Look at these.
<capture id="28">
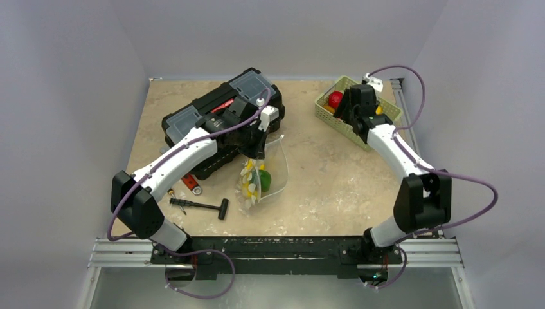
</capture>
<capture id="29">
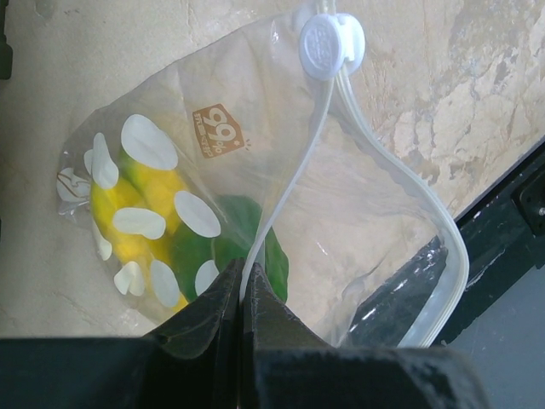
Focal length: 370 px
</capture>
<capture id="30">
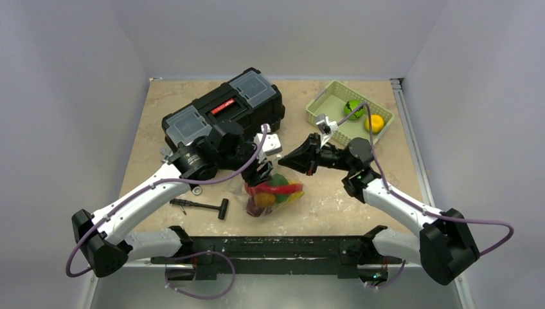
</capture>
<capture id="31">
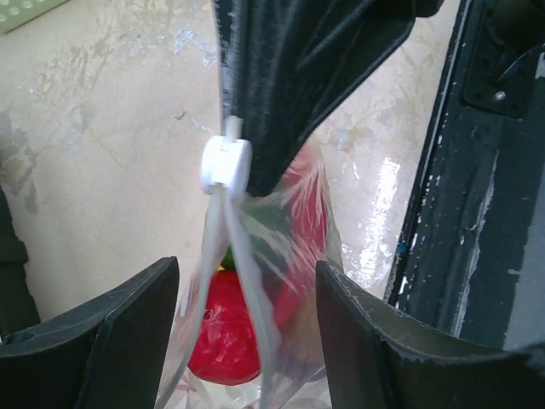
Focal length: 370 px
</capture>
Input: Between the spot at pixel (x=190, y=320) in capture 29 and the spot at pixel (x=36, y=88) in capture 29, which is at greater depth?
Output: spot at pixel (x=36, y=88) in capture 29
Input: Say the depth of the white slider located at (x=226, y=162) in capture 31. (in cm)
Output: 10.2
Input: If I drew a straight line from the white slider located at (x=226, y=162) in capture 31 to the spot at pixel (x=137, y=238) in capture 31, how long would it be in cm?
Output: 29.7
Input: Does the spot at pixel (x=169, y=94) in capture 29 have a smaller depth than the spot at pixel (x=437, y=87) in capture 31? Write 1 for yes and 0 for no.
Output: 1
